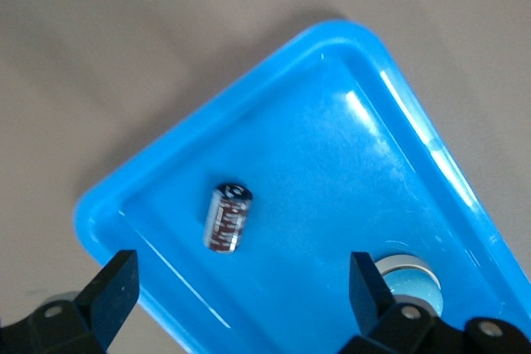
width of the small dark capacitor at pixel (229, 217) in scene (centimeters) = 3
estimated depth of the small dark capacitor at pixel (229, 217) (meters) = 0.26
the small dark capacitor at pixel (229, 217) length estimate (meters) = 0.05
